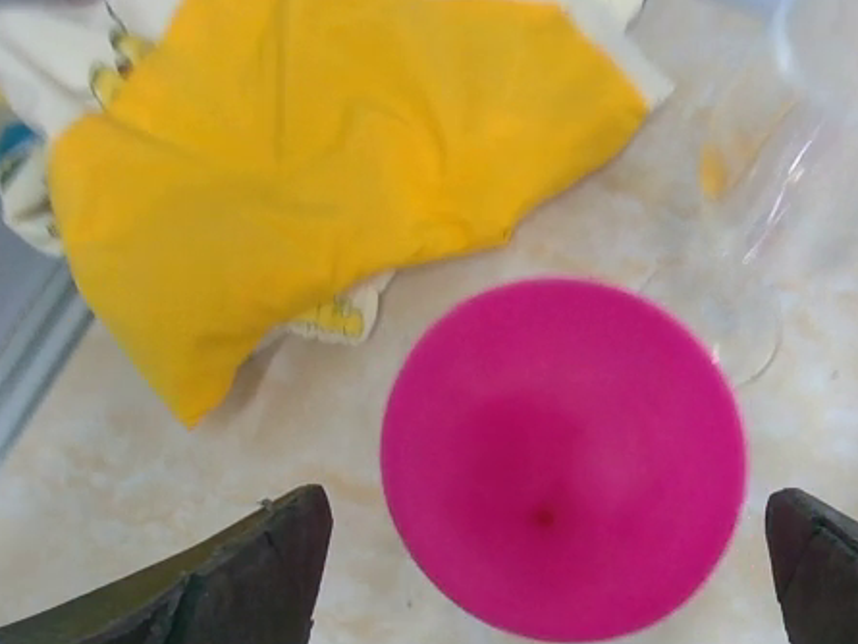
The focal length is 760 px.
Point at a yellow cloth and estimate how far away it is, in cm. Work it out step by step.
Position in the image: (330, 126)
Opposite edges: (73, 274), (532, 1)
Span in the image = √((532 − 73)² + (274 − 1)²) = 534 px
Actual span ≈ 23.6 cm
Distance from the camera = focal length × actual span / span in the image = 760 × 23.6 / 534 = 33.6 cm
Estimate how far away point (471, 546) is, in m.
0.171
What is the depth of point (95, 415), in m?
0.331
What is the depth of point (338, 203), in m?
0.318
